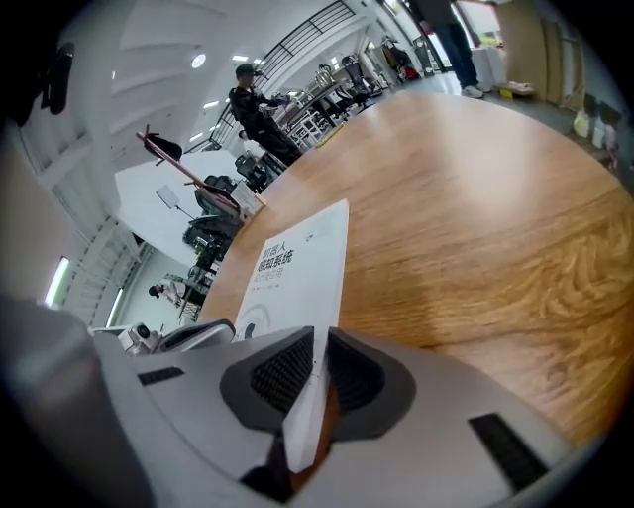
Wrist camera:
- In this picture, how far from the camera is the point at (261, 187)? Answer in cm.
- 321.9 cm
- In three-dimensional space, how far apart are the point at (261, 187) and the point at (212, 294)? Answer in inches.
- 133.7 in
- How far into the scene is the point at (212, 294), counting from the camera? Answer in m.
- 0.480 m
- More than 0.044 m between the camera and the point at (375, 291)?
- Yes
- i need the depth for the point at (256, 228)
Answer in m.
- 0.473 m
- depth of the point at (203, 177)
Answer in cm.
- 299.4 cm
